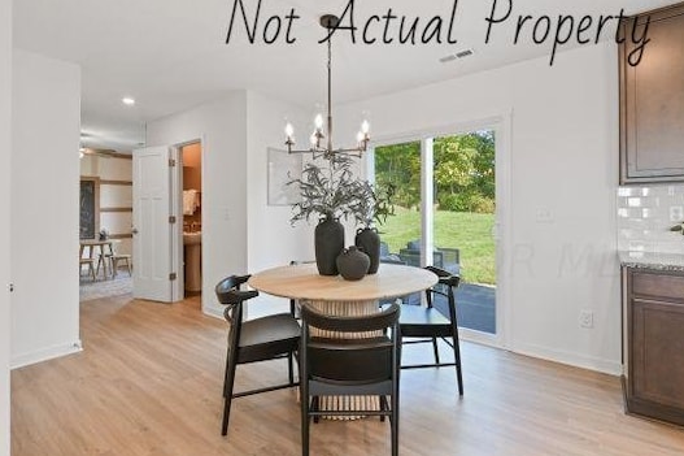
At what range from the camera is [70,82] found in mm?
3220

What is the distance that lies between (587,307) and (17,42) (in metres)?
4.57

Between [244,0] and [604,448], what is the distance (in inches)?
121

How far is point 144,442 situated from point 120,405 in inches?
19.4

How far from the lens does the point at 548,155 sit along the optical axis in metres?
3.01

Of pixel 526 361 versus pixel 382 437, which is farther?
pixel 526 361

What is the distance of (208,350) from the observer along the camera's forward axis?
3.33 meters

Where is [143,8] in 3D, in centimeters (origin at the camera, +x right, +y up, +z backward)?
(-121, 135, -235)

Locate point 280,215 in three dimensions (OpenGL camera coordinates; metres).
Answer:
(-0.68, 0.15, -4.35)

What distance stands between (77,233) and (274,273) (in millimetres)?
2020

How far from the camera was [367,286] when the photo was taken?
2018 millimetres

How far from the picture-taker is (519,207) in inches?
125

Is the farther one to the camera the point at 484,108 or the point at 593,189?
the point at 484,108

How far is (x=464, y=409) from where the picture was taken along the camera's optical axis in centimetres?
233

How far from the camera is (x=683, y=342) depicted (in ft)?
6.78

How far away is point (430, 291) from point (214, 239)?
256 cm

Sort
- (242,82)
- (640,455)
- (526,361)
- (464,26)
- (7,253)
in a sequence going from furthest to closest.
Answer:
1. (242,82)
2. (526,361)
3. (464,26)
4. (640,455)
5. (7,253)

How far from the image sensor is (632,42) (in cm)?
243

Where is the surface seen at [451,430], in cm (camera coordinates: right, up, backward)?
(58, -107, -212)

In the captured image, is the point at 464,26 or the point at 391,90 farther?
the point at 391,90

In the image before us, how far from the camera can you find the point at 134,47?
9.55ft

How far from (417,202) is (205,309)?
8.63 feet

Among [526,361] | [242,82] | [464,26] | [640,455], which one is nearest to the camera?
[640,455]
